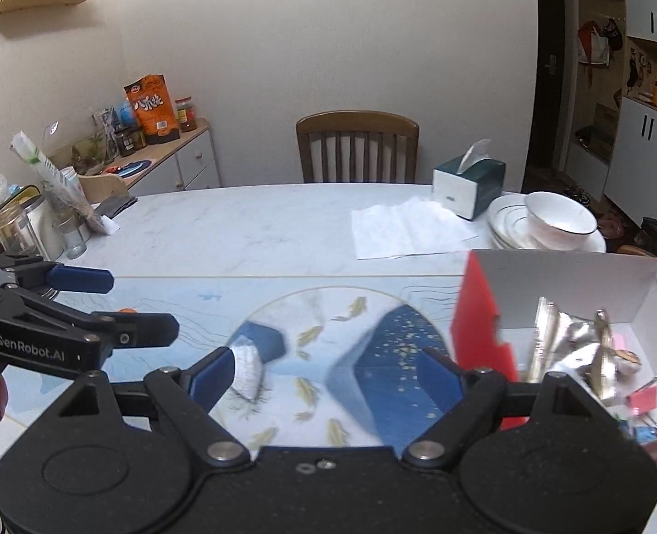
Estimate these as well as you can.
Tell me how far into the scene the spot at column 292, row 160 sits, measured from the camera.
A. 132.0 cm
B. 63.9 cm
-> A
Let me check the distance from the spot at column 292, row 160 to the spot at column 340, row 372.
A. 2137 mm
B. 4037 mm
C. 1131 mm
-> C
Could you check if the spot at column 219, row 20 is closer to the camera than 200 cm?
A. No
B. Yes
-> B
